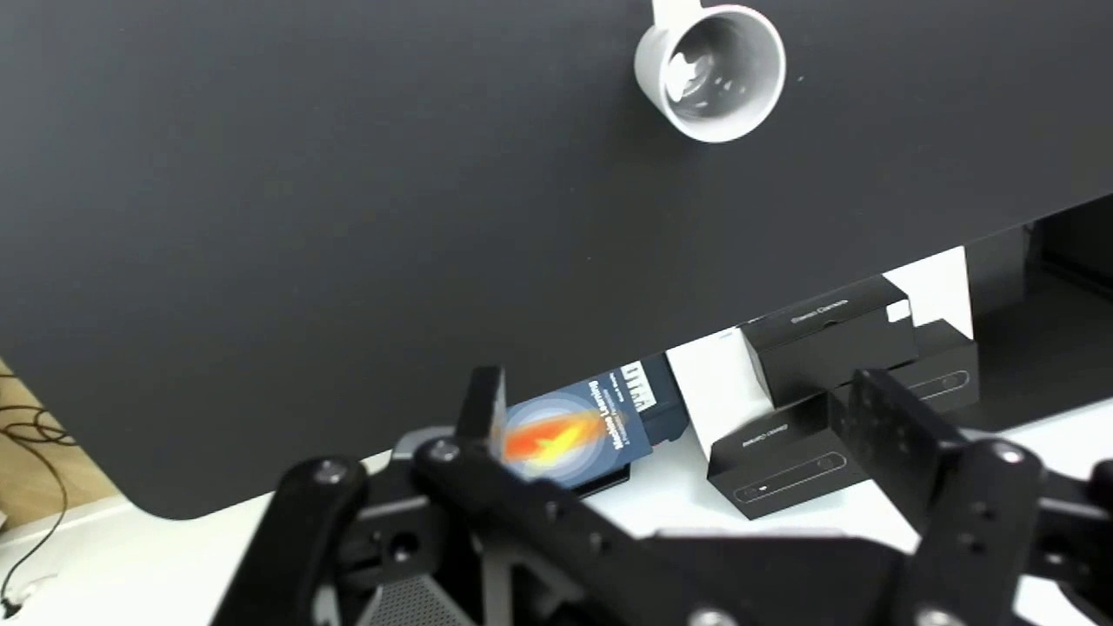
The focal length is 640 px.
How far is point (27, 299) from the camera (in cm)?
57.8
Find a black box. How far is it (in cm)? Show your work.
Location: (840, 333)
Opposite edges: (754, 368), (909, 312)
Apparent size = sqrt((909 - 754)^2 + (368 - 312)^2) = 165 px
True size ≈ 20.5 cm
Distance = focal length * true size / apparent size = 640 * 20.5 / 165 = 79.5 cm
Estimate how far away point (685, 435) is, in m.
1.11
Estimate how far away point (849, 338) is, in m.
0.83
